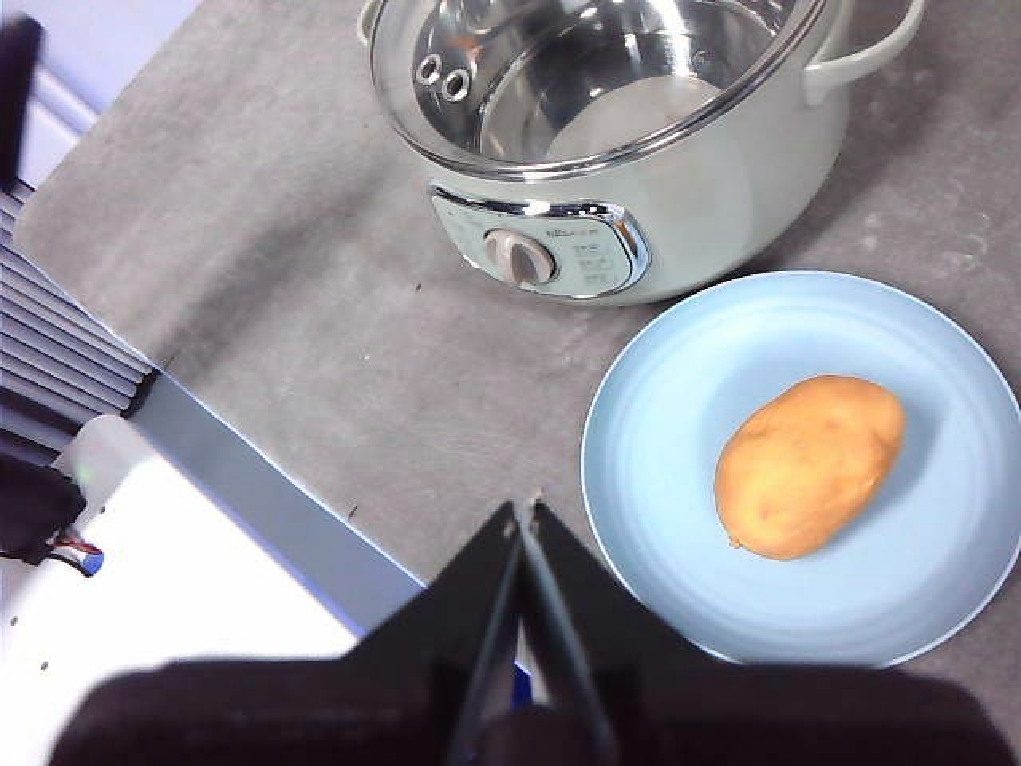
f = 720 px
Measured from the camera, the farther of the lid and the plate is the lid.
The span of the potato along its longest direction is 93 mm.
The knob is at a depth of 369 mm.
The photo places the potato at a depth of 304 mm.
